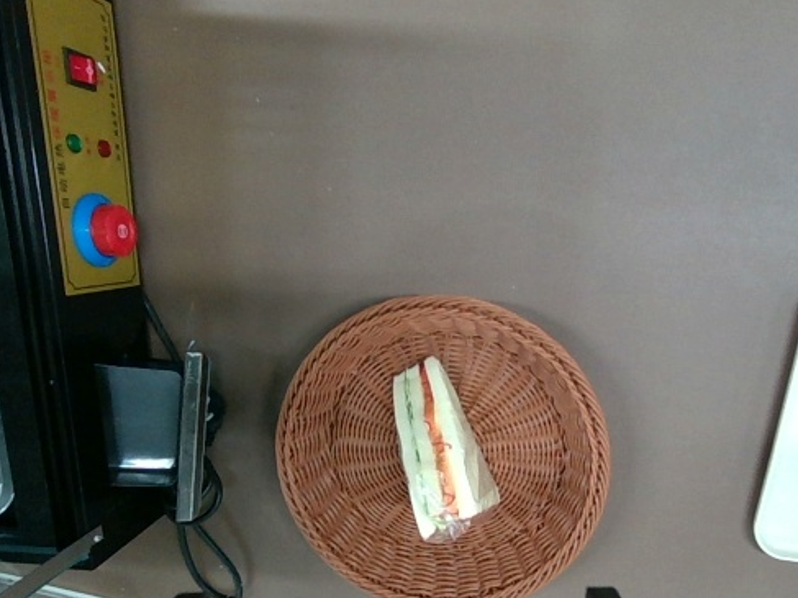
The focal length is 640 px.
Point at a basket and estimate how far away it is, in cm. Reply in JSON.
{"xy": [531, 405], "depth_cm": 57.3}
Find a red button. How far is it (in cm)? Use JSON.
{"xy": [112, 225], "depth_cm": 49.9}
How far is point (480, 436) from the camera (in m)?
0.58
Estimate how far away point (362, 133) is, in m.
0.54
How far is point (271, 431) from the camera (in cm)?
61.7
